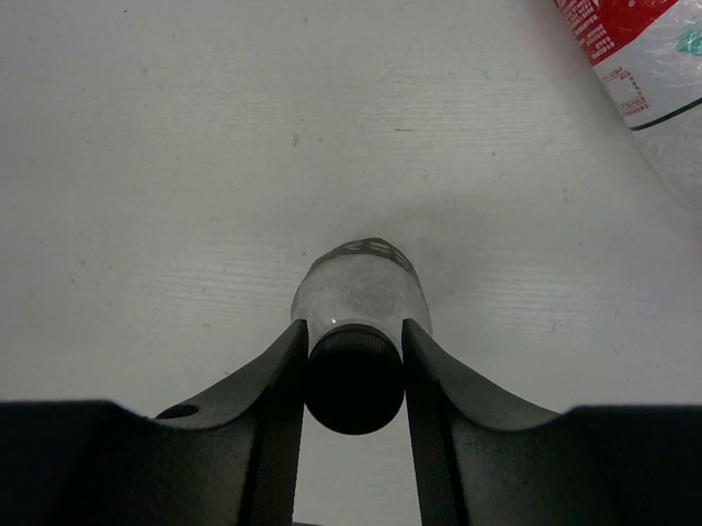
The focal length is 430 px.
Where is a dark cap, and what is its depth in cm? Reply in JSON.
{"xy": [354, 378], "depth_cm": 12.9}
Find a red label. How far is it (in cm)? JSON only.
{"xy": [606, 24], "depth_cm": 18.1}
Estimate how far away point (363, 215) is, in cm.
25.8
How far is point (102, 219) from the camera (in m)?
0.28
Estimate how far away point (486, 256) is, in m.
0.25
